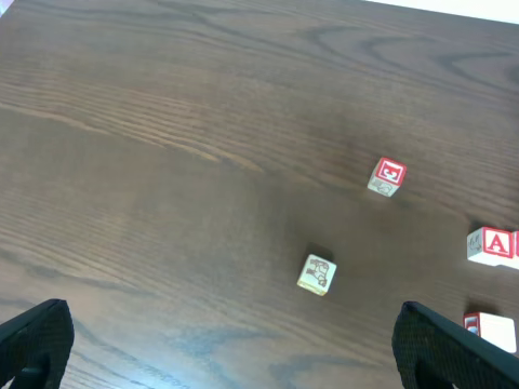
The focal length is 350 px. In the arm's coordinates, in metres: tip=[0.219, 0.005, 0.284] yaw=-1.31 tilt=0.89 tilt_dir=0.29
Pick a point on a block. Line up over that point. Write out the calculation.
Block: at (497, 245)
Where the gripper would land: (237, 346)
Error right in the image: about 0.272 m
Error up in the image: about 0.097 m
Image right, in the arm's axes = (cos(yaw), sin(yaw)) = (cos(-1.31), sin(-1.31)) = (0.258, -0.966)
Image up, in the arm's axes = (-sin(yaw), cos(yaw)) = (0.966, 0.258)
Move = error right * image right + error up * image up = 0.272 * (0.258, -0.966) + 0.097 * (0.966, 0.258) = (0.164, -0.238) m
Goal = tip + move = (0.219, 0.005) + (0.164, -0.238) = (0.383, -0.233) m
Length of the move = sqrt(0.164^2 + (-0.238)^2) = 0.289 m
Lined up before the move (within 0.02 m)? 0.289 >= 0.02, so no
